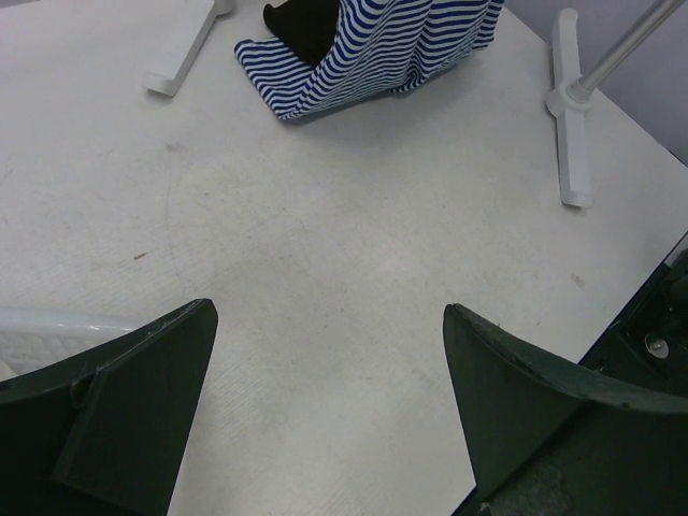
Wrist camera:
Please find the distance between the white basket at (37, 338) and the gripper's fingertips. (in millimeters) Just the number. 217
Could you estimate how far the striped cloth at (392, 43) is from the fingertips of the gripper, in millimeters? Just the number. 382
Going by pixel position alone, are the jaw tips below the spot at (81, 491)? no
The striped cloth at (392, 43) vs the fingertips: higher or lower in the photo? higher
